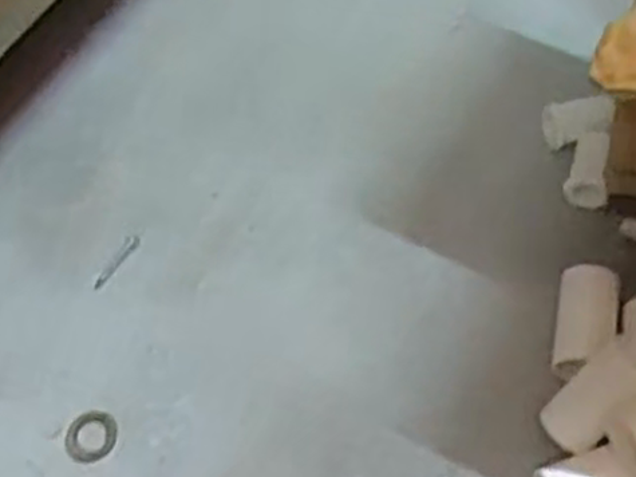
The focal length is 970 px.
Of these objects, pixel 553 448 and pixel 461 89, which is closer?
pixel 553 448

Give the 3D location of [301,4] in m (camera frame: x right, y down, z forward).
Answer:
(-0.010, -0.148, 0.619)

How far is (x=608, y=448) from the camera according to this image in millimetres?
446

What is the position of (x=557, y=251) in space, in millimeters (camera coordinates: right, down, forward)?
(126, 7, 513)

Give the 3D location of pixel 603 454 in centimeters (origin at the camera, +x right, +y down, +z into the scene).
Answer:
(13.1, 9.9, 44.4)

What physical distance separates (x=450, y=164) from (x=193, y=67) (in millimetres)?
173

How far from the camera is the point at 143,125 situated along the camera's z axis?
58.3 cm

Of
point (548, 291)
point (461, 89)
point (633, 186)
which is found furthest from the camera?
point (461, 89)

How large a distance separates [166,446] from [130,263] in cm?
10.6

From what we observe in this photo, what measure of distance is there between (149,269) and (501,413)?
0.201m

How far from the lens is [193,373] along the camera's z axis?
19.64 inches

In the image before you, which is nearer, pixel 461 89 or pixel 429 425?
pixel 429 425

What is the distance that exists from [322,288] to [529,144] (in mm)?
144

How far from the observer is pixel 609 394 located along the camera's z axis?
1.459 ft

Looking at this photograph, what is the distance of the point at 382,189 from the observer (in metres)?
0.545

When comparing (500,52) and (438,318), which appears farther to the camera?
(500,52)

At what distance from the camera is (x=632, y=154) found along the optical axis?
0.443m

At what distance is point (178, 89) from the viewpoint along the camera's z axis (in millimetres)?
597

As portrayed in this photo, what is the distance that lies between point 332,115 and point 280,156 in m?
0.041

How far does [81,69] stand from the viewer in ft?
1.977

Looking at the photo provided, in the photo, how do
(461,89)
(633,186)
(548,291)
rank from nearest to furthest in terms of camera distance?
1. (633,186)
2. (548,291)
3. (461,89)

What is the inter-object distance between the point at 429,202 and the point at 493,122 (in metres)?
0.063

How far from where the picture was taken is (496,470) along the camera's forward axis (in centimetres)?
46.5
